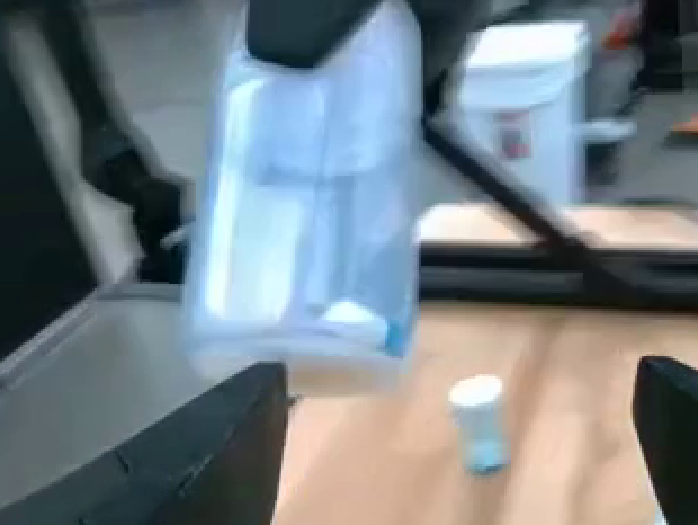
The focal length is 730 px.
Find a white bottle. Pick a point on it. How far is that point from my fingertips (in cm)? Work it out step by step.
Where the fingertips would meet: at (457, 384), depth ~ 10.9 cm
White bottle: at (302, 271), depth ~ 9.2 cm
Ahead = object depth - fingertip depth = 9.2 - 10.9 = -1.7 cm
Right of the fingertips ~ -2.1 cm
Down from the fingertips ~ -1.7 cm
Distance = sqrt(ahead**2 + right**2 + down**2) = sqrt((-1.7)**2 + (-2.1)**2 + (-1.7)**2) = 3.2 cm
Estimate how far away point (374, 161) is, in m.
0.100
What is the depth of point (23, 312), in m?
2.247
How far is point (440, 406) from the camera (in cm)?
52.9
